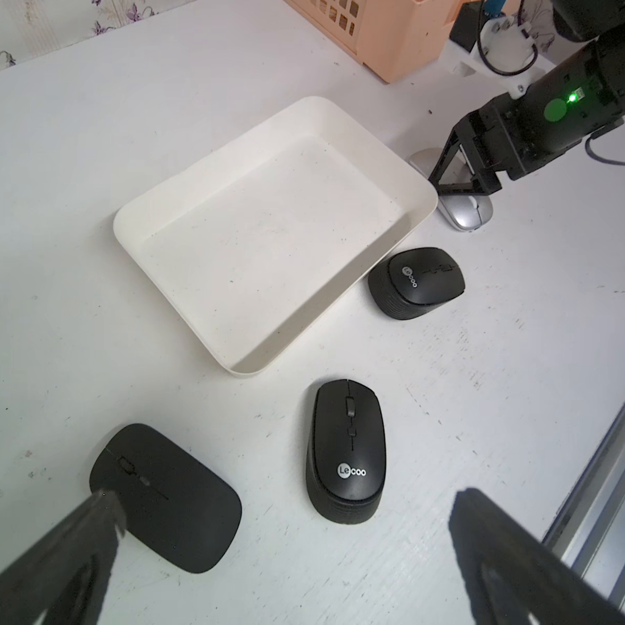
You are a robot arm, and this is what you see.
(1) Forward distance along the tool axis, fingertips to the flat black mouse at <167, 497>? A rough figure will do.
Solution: Estimated 4 in.
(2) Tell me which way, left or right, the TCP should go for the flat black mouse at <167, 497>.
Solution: My answer: left.
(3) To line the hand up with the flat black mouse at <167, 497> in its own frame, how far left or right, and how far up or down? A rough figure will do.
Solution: Move the gripper 3 in to the left and 5 in down.
